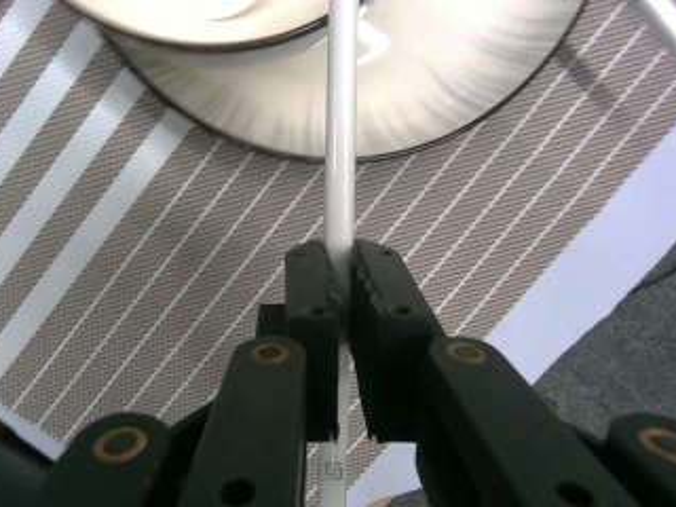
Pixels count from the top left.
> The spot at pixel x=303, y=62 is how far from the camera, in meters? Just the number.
0.172
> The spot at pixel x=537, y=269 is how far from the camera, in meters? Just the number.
0.205
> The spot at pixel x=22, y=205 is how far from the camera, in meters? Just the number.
0.173
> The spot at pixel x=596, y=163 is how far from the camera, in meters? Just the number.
0.200
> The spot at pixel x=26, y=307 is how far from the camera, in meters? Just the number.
0.179
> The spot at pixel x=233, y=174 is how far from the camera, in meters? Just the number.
0.181
